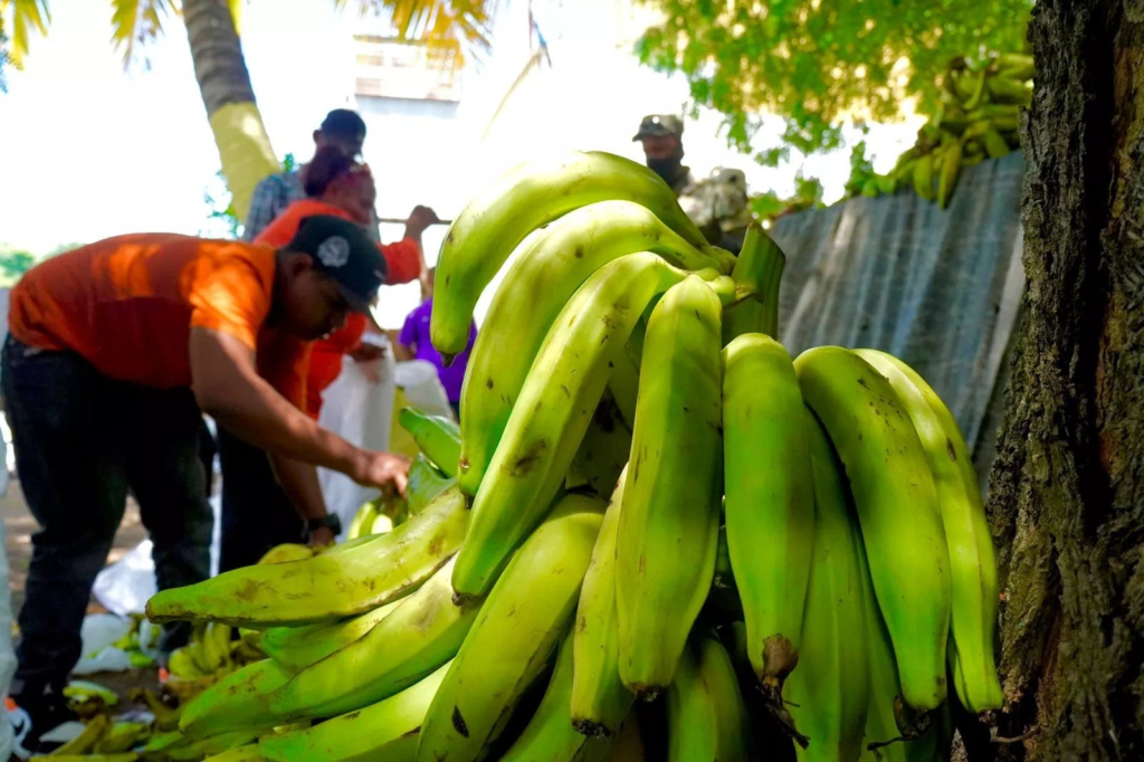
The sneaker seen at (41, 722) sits 2.53m from the camera.
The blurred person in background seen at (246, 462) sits 3.05m from the camera.
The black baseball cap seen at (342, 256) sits 2.62m from the camera.
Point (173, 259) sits 2.58m from the camera.
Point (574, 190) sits 1.52m from the camera.
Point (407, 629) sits 1.44m from the camera.
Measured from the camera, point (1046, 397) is 1.33m away.
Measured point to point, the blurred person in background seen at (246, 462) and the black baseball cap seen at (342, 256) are 0.73m apart.
